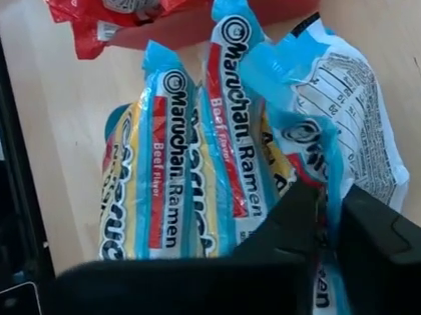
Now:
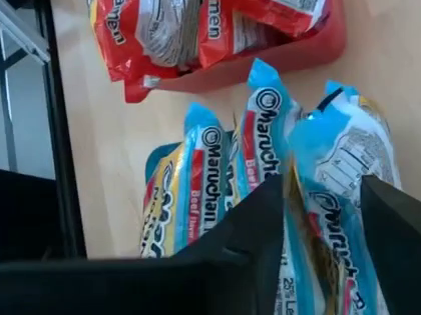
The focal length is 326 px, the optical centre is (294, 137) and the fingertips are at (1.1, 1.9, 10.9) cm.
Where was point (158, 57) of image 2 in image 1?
out of view
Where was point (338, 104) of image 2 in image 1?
[315, 33]
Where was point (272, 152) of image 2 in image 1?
[241, 91]
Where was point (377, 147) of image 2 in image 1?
[362, 73]
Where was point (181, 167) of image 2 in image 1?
[141, 117]
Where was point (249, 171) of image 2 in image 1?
[214, 111]
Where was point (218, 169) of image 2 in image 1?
[183, 119]
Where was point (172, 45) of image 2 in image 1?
out of view
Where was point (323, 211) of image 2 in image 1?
[302, 147]
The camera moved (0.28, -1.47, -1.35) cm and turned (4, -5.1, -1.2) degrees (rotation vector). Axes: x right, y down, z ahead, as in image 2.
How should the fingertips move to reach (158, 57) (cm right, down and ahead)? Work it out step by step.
Same point in image 1: out of view, so can't triangulate
Estimated depth ≈ 20.4 cm
Right of the camera = (x − centre x) × depth ÷ focal length = (158 − 294) × 20.4 ÷ 326 = -8.5 cm
Down from the camera = (y − centre y) × depth ÷ focal length = (57 − 137) × 20.4 ÷ 326 = -5.0 cm
From the fingertips = (right, down, depth) − fingertips = (-8.5, -5.0, 20.4) − (1.1, 1.9, 10.9) = (-9.6, -6.9, 9.5) cm
Is that point where the fingertips would close? no
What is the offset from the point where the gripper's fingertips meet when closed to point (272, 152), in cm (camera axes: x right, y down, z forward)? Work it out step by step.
Same point in image 1: (241, 91)
Lens distortion: small
With the camera's turn undone = (241, 91) rotated by (-4, 5.1, 1.2) degrees = (271, 114)
Shift in y = 114 − 152 = -38 px
Pixels from centre = 114 − 137 = -23 px
Depth = (focal length × move down − pixels from centre × move ahead) ÷ shift = (326 × (-1.47) − (-23) × (-1.35)) ÷ (-38) = (-479.22 − 31.05) ÷ (-38) = -510.27 ÷ (-38) = 13.4 cm
Right of the camera = (x − centre x) × depth ÷ focal length = (272 − 294) × 13.4 ÷ 326 = -0.9 cm
Down from the camera = (y − centre y) × depth ÷ focal length = (152 − 137) × 13.4 ÷ 326 = 0.6 cm
From the fingertips = (right, down, depth) − fingertips = (-0.9, 0.6, 13.4) − (1.1, 1.9, 10.9) = (-2.0, -1.3, 2.5) cm
Is that point where the fingertips would close? no
